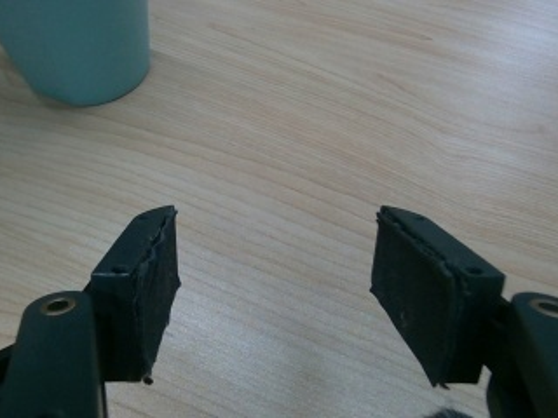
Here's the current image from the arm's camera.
camera depth of the spot at x=183, y=152 (millimeters):
185
the spot at x=44, y=77 depth value (millimeters):
180
the spot at x=91, y=161–the spot at x=422, y=197 distance (millimeters):
160
range the spot at x=51, y=91 to the spot at x=551, y=112 (millimeters):
283
less depth (the spot at x=422, y=197 vs the spot at x=551, y=112):
spot at x=422, y=197
direct distance the spot at x=183, y=152–the spot at x=44, y=77 (millimeters):
80
the spot at x=91, y=161 z distance from camera (millimeters):
175
